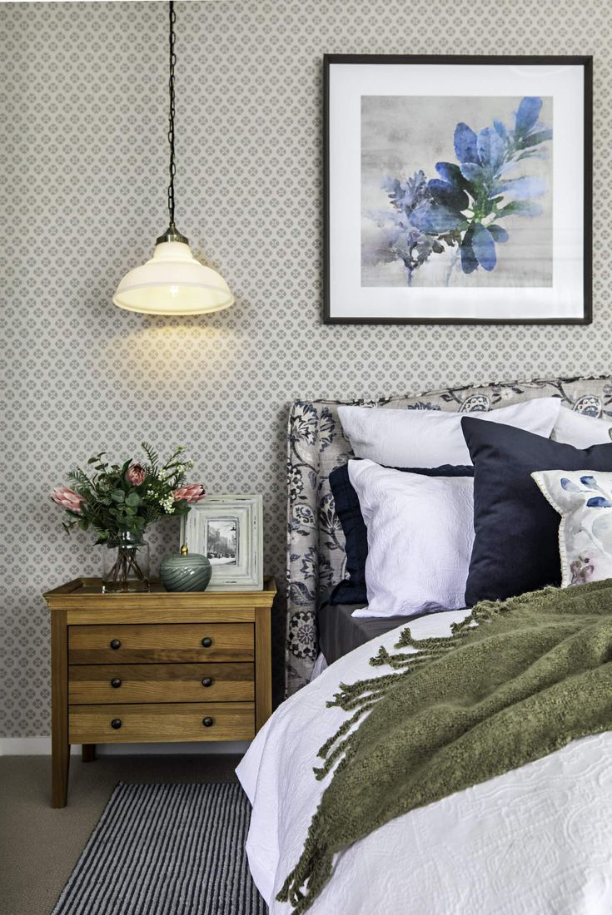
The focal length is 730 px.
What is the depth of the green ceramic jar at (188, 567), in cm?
218.0
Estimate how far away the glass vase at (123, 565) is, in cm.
226.0
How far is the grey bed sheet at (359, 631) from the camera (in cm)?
194.6
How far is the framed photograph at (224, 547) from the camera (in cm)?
237.9
